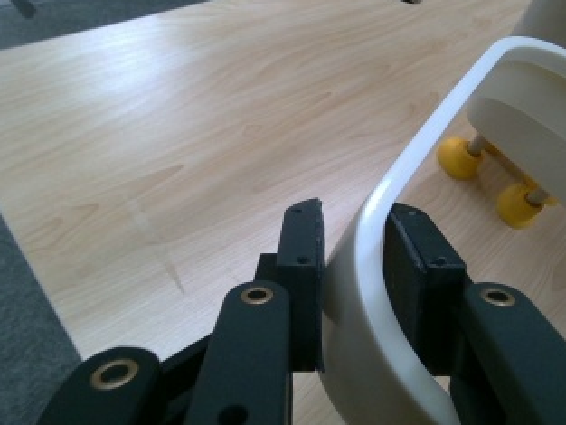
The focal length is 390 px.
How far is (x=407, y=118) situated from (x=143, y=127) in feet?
0.858

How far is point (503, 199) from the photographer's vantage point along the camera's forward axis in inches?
13.93

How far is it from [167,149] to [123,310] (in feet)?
0.460

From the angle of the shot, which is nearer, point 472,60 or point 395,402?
point 395,402

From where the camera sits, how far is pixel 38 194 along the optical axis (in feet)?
1.008

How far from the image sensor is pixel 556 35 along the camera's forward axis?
0.229 m

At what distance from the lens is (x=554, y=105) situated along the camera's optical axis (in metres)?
0.174

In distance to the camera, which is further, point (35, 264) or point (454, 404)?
point (35, 264)

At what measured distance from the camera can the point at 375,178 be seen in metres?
0.360

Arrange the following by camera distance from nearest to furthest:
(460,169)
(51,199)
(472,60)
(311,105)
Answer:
(51,199) → (460,169) → (311,105) → (472,60)

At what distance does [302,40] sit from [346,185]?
0.670 feet

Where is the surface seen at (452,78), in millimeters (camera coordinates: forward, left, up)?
(460, -207, 163)

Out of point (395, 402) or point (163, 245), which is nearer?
point (395, 402)

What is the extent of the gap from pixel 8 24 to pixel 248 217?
146.9cm

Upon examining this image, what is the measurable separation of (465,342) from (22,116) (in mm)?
383

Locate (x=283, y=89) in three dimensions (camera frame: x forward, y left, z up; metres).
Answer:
(0.405, -0.001, 0.127)

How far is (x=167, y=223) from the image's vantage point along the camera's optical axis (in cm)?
30.8

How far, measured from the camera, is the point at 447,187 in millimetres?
366

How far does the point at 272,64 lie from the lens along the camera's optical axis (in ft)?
1.387

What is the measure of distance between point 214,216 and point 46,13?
147.9 cm

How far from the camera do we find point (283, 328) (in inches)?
2.52

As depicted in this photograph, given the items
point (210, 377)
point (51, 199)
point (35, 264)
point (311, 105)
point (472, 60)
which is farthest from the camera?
point (472, 60)

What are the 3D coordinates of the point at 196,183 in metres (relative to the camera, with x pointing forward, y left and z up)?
(0.331, 0.070, 0.024)
